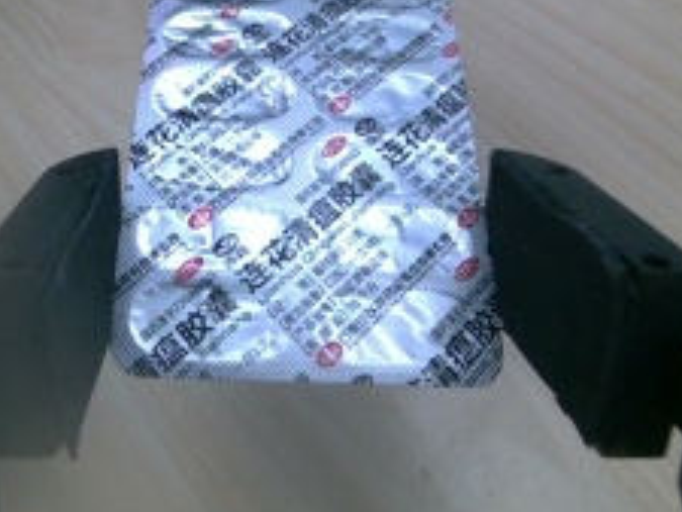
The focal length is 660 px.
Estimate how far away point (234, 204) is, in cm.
9.0
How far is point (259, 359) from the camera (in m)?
0.082
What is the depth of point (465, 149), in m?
0.094
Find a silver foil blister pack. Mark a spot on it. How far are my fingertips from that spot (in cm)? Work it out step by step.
Where the fingertips would meet: pixel (299, 207), depth ≈ 11.2 cm
Silver foil blister pack: pixel (307, 277), depth ≈ 8.6 cm
Forward = object depth - fingertip depth = 8.6 - 11.2 = -2.6 cm
Right of the fingertips ≈ -0.1 cm
Down from the fingertips ≈ 0.7 cm
Total distance = √(forward² + right² + down²) = √((-2.6)² + (-0.1)² + 0.7²) = 2.7 cm
